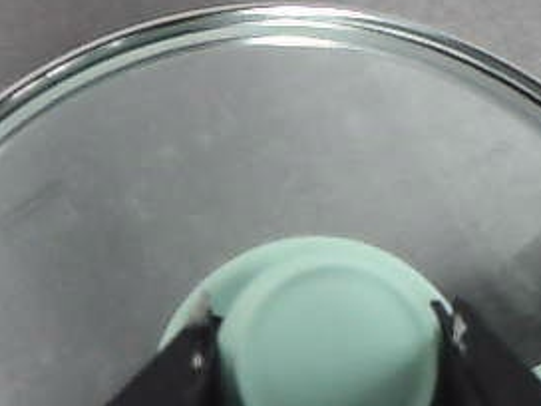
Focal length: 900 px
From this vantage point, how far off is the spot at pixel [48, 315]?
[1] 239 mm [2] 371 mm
[2]
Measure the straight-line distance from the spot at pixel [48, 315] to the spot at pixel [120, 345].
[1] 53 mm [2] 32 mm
[2]
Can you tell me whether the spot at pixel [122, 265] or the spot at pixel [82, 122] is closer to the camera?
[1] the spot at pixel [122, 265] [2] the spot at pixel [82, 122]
[2]
